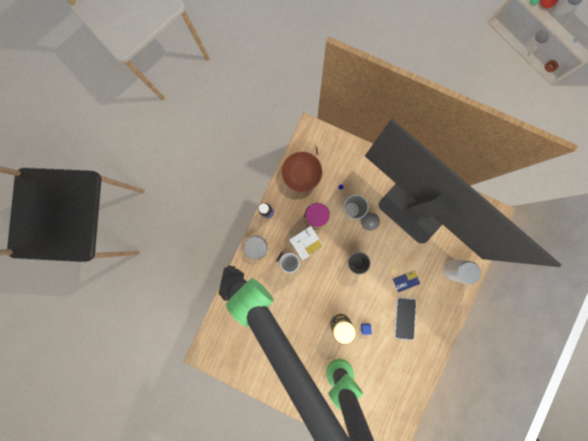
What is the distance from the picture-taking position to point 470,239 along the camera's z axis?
0.987 m

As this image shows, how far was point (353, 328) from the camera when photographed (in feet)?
3.347

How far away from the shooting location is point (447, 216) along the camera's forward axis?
974 millimetres

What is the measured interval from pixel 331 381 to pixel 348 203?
2.027ft

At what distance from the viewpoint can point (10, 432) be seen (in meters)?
1.916

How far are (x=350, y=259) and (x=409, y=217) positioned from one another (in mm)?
257

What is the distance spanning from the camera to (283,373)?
1.976 ft

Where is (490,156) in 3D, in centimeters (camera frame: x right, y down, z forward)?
(78.4, -25.3, 127.2)

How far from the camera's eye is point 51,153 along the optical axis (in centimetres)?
202.1

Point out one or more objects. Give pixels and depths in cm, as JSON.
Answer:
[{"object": "bowl", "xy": [301, 171], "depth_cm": 116.5}, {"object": "can", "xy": [462, 271], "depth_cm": 102.2}, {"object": "bottle", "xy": [266, 210], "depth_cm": 102.8}, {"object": "jar", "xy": [317, 216], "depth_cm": 100.7}]

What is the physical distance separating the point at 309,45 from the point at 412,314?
1724 mm

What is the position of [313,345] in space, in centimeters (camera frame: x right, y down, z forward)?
(6.9, 44.0, 112.8)

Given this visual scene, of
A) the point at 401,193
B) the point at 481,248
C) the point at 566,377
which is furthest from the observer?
the point at 566,377

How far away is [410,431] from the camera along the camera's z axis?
1.100 meters

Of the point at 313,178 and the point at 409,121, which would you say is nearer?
the point at 313,178

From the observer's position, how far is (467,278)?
1020 mm

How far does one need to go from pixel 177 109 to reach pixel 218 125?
0.283 metres

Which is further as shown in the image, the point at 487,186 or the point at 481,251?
the point at 487,186
